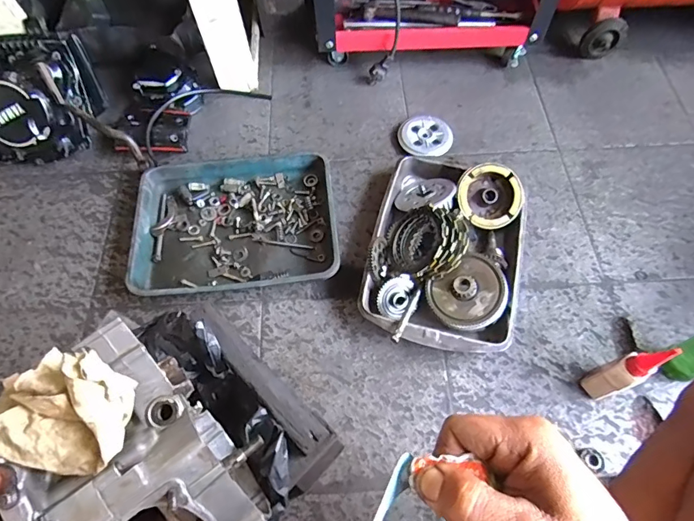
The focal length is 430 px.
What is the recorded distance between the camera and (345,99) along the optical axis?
0.952 m

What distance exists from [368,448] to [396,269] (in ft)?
0.921

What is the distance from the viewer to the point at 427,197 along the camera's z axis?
75.8cm

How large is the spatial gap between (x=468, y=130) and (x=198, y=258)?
0.603 m

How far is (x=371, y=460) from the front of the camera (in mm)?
628

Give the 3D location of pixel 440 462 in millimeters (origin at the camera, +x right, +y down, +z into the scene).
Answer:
(51, 109, 234)

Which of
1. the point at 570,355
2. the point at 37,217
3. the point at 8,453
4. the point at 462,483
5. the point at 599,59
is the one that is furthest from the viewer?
the point at 599,59

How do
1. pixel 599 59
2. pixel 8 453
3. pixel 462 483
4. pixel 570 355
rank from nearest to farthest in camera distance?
pixel 462 483, pixel 8 453, pixel 570 355, pixel 599 59

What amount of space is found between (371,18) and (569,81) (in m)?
0.458

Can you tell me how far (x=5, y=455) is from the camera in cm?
35.1

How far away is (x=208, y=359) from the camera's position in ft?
1.831

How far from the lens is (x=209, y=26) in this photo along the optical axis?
32.47 inches

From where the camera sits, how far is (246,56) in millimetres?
907

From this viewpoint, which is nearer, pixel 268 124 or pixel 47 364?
pixel 47 364

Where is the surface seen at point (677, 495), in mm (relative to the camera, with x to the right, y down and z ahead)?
(250, 178, 326)

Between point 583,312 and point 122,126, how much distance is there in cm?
93.6

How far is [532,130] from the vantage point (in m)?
0.900

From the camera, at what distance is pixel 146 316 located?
73.3 cm

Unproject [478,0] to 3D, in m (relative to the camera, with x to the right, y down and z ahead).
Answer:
(0.303, -0.599, 0.992)

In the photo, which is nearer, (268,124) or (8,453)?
(8,453)

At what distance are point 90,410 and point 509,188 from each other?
0.695m

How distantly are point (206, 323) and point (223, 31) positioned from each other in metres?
0.605

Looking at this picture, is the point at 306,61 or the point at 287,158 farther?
the point at 306,61
